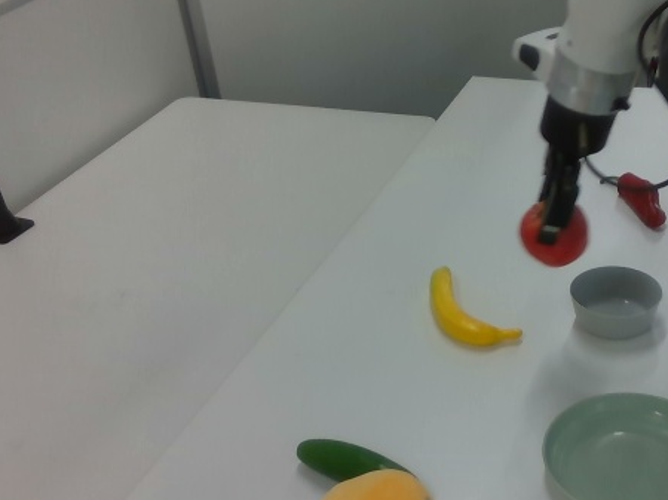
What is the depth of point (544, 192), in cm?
98.7
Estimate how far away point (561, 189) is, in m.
0.94
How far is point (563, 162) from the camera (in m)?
0.95
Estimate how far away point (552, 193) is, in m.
0.94
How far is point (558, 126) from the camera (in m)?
0.93
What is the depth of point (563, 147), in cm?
94.0
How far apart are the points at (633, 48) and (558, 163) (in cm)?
14.6
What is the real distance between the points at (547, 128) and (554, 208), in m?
0.08
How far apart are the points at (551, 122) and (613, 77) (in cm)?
8.7
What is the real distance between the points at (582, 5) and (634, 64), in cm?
8.1
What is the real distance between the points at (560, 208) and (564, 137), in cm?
7.5
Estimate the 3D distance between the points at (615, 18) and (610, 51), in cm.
3.5
